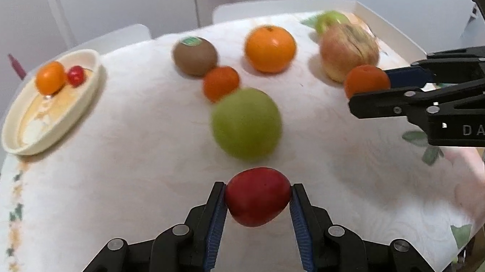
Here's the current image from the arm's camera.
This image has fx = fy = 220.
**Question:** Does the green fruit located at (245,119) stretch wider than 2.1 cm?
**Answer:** yes

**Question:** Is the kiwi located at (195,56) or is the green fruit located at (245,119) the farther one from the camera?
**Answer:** the kiwi

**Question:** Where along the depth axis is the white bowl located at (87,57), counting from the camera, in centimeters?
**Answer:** 24.8 cm

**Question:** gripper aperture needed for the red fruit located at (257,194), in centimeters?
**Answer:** 3.4 cm

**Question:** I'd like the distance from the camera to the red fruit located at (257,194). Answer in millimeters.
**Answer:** 106 mm

